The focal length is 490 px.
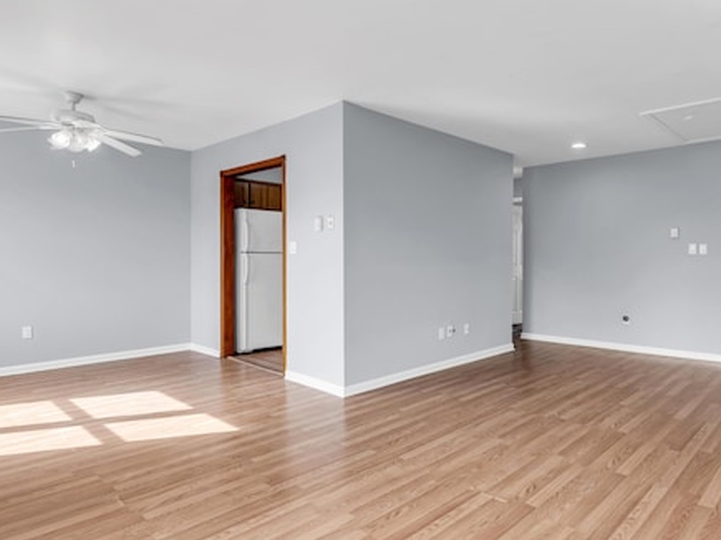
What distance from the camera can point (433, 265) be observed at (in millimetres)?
4950

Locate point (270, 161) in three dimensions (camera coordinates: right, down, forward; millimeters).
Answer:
(-869, -1087, 5044)

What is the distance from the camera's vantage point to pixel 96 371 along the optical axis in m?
5.37

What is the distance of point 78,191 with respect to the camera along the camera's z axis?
566cm

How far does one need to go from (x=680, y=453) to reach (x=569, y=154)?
414 cm

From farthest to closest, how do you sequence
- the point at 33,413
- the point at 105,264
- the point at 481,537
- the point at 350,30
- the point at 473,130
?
the point at 105,264
the point at 473,130
the point at 33,413
the point at 350,30
the point at 481,537

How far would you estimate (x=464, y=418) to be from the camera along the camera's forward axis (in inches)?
139

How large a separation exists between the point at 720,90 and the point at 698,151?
6.21 ft

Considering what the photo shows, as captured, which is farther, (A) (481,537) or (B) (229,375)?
(B) (229,375)

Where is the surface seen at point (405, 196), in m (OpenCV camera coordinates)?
(0.44, -0.70, 4.67)

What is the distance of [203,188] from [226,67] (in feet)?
9.62

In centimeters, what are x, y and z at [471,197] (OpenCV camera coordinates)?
(126, -81, 542)

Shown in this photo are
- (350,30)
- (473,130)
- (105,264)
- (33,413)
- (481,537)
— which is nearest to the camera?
(481,537)

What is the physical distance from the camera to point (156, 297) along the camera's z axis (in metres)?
6.24

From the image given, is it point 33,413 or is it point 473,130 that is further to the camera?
point 473,130

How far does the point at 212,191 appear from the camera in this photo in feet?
20.0

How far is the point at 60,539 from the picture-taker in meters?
2.23

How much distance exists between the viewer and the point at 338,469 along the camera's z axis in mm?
2781

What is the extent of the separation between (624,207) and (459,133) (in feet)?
7.86

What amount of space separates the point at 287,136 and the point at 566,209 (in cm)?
377

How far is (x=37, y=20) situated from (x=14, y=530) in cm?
259

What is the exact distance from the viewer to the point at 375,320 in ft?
14.5

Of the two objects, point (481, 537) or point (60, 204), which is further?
point (60, 204)
